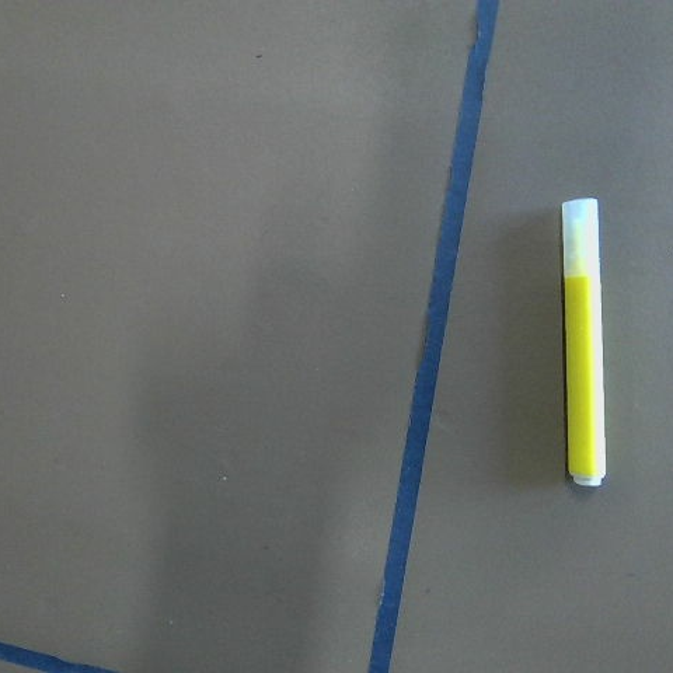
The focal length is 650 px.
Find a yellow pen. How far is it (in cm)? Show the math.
Position in the image: (582, 345)
Opposite edges: (579, 199), (587, 485)
Span in the image = sqrt((587 - 579)^2 + (485 - 199)^2) = 286 px
Actual span: about 13.3 cm
Depth = focal length * actual span / span in the image = 650 * 13.3 / 286 = 30.2 cm
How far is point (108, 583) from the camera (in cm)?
34.7
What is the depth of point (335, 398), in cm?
32.8
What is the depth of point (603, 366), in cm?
30.8
